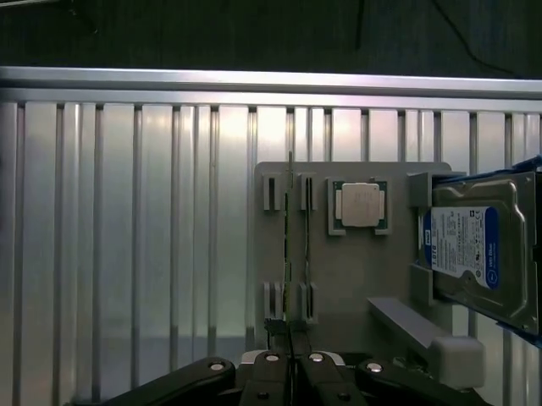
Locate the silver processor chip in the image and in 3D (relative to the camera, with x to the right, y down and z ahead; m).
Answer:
[359, 205], at (0.089, -0.002, 0.331)

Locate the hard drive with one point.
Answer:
[474,254]

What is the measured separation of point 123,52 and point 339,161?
45.14 inches

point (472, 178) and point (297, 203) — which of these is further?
point (297, 203)

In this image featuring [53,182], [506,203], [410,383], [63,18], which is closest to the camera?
[410,383]

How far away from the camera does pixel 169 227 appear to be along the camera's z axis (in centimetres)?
34.5

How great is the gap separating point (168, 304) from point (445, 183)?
29.3cm

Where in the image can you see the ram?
(286, 239)

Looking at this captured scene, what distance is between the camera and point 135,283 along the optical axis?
343 millimetres

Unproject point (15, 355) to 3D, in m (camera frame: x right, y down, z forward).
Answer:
(-0.260, 0.152, 0.336)

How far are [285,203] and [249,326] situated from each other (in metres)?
0.133

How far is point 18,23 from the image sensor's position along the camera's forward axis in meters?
1.175

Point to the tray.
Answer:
(356, 279)

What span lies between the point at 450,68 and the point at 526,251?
4.274ft

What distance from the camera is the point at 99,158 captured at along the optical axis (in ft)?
1.135

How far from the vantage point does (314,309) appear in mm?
323

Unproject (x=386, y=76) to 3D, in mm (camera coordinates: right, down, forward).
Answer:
(125, -141, 358)

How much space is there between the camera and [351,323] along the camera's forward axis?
0.342 m

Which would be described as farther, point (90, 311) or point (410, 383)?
point (90, 311)

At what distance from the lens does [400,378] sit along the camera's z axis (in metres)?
0.095

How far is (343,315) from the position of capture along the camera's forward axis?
0.342 metres
